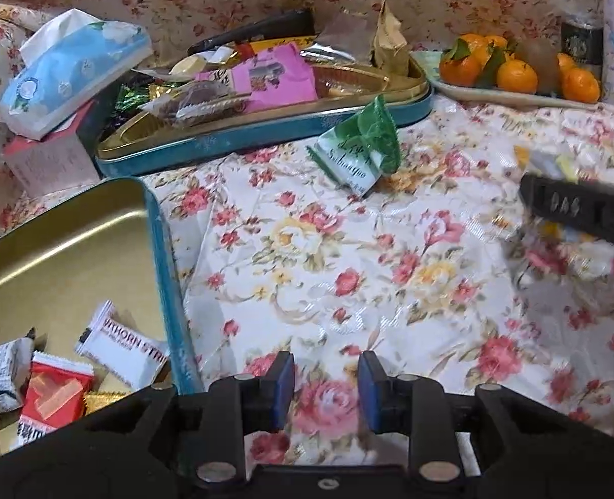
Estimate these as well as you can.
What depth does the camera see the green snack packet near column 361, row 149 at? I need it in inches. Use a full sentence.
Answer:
The distance between the lens and the green snack packet near column 361, row 149 is 9.3 inches.
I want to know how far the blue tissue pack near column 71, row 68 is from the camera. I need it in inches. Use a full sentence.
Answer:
The blue tissue pack near column 71, row 68 sits 10.8 inches from the camera.
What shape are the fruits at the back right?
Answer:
Roughly round.
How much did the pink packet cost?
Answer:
Can't tell from the photo.
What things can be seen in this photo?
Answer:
There are wrapped snacks in metal trays, a tissue pack, a plate of orange fruits, a floral cloth and a black gripper.
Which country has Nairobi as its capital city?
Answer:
Nairobi is the capital of Kenya.
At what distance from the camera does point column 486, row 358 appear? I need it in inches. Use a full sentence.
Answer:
From where the picture was taken, point column 486, row 358 is about 6.2 inches away.
